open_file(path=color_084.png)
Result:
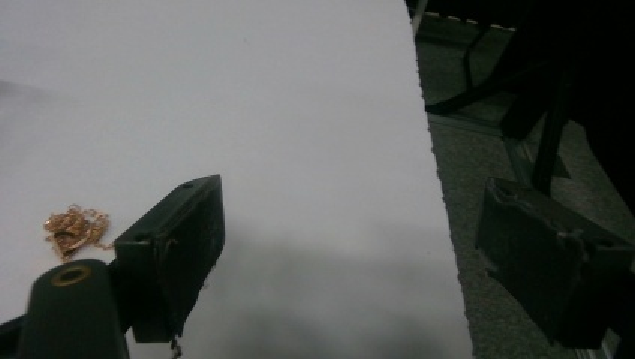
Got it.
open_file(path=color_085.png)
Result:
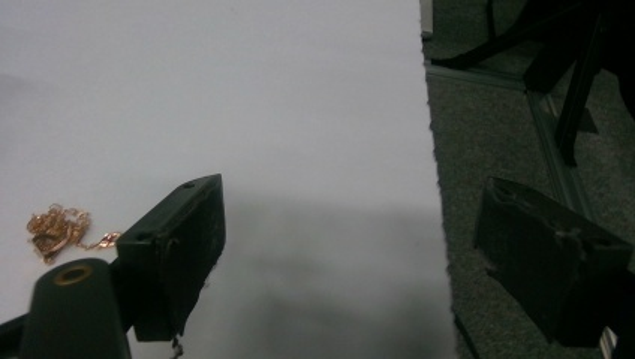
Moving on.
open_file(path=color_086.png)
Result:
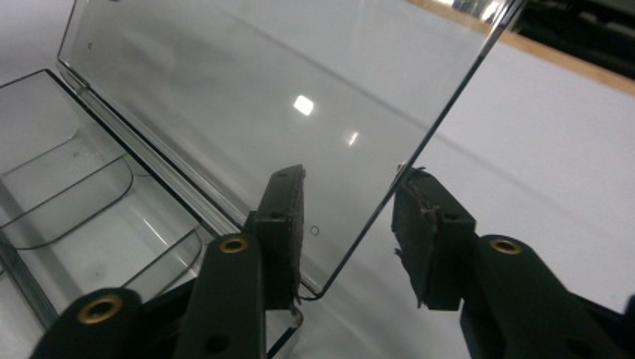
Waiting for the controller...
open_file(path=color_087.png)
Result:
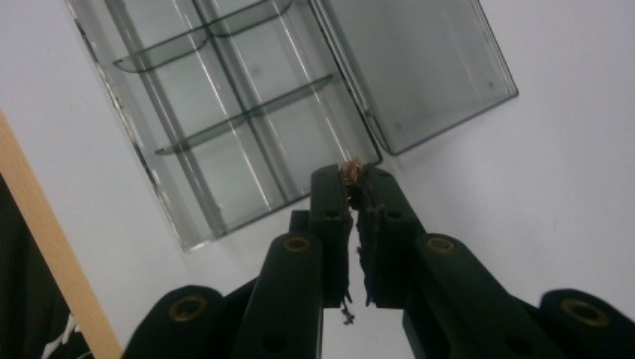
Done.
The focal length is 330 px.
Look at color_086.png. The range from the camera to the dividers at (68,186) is 176 millimetres.
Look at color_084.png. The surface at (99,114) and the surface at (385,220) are 156 millimetres apart.
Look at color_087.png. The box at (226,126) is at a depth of 222 millimetres.
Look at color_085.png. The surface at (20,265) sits 118 millimetres from the camera.
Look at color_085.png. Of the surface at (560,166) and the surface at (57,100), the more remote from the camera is the surface at (560,166).
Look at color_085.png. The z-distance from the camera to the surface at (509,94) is 1249 millimetres.
